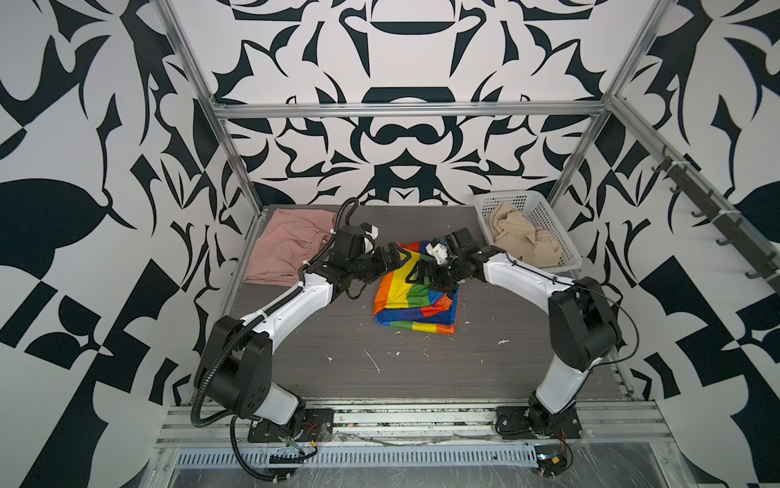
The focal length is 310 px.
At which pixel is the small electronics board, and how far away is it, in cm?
(551, 461), 71.4 cm
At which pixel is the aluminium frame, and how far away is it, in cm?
(462, 425), 76.5 cm
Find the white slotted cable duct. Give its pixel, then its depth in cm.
(464, 457), 71.8 cm
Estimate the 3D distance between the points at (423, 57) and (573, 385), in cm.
86.4
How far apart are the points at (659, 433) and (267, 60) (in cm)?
140.3
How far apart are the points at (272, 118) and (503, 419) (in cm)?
109.9
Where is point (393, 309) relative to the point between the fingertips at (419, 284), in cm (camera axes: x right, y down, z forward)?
-7.4, 7.7, 0.6
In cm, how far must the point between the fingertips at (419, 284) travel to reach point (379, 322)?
16.7
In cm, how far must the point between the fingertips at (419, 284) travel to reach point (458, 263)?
16.8
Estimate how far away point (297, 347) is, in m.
0.895
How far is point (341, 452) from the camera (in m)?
0.720
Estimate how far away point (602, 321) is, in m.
0.499
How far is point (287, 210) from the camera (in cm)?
120.6
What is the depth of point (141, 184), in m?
0.700
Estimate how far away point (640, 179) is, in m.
0.840
